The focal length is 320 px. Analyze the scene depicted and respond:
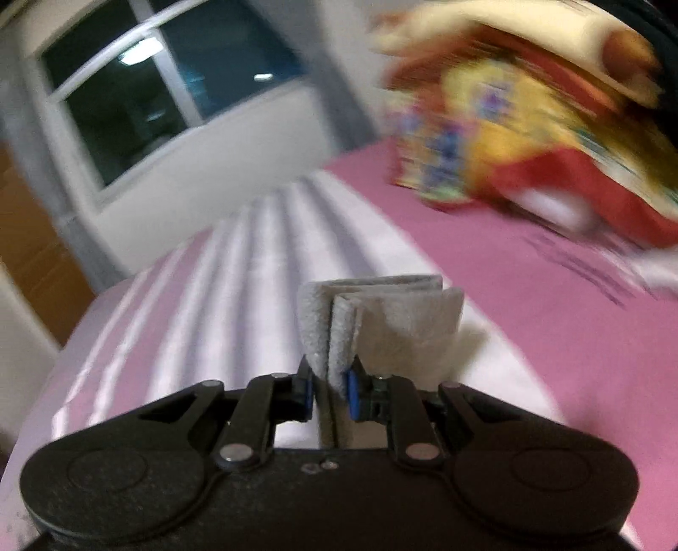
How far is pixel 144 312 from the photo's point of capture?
0.74 meters

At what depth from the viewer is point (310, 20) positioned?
141.2 cm

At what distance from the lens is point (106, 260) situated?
1.65 meters

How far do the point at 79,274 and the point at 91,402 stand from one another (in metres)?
1.75

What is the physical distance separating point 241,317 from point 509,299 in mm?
415

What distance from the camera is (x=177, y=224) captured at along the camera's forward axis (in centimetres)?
181.6

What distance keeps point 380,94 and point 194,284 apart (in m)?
1.79

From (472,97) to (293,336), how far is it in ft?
1.59

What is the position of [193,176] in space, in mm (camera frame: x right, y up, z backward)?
(-872, 699, -1741)

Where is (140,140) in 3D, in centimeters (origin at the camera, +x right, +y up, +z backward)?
(-123.9, 94.9, -158.1)

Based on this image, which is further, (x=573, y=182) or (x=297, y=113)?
(x=297, y=113)

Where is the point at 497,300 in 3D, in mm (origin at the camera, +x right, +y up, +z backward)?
(194, -15, -335)

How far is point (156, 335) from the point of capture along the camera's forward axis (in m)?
0.60

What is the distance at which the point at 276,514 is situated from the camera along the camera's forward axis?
0.04 metres

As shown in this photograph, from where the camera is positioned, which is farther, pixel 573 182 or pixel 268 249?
pixel 268 249

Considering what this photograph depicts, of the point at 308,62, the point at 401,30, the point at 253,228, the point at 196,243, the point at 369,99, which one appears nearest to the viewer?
the point at 401,30

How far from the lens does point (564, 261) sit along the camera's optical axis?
1.090 ft

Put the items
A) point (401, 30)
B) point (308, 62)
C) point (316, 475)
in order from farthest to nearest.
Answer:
point (308, 62) → point (401, 30) → point (316, 475)

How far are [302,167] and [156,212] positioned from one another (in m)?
0.99

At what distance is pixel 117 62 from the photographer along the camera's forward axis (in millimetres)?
1271

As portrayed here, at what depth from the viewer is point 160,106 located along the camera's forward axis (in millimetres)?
1534

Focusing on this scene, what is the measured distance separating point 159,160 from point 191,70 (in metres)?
0.62

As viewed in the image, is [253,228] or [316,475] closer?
[316,475]
